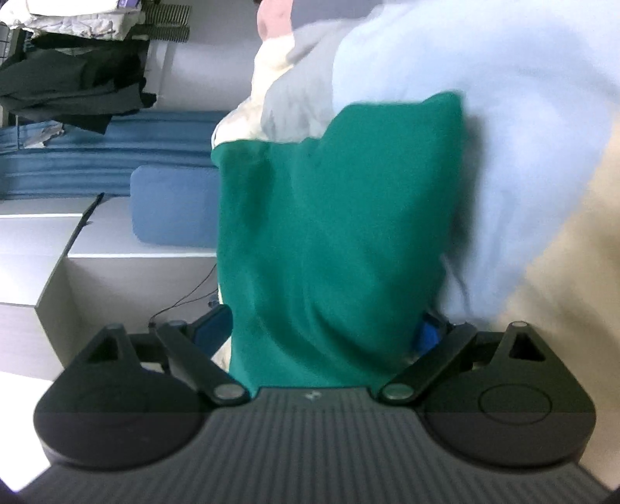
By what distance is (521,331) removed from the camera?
0.245 ft

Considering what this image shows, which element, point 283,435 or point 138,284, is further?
point 138,284

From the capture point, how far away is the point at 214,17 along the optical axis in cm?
155.0

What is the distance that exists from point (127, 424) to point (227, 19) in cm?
237.6

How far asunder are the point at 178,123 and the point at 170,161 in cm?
29.7

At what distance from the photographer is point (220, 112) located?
196.4 centimetres

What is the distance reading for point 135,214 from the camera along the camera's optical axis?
116.9cm

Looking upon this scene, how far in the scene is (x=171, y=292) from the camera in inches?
54.17

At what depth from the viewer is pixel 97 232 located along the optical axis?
50.34 inches

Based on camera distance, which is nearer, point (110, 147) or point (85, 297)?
point (85, 297)

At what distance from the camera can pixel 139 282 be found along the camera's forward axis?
4.167ft

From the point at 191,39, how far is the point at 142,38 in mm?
531

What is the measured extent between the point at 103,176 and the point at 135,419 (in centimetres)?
226.1

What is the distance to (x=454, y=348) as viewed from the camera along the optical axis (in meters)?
0.074

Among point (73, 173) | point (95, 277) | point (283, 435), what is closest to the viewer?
point (283, 435)

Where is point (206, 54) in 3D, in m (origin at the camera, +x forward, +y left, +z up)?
(1.701, 0.797, 1.394)

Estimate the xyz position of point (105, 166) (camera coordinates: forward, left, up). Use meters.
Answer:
(1.650, 1.521, 0.556)

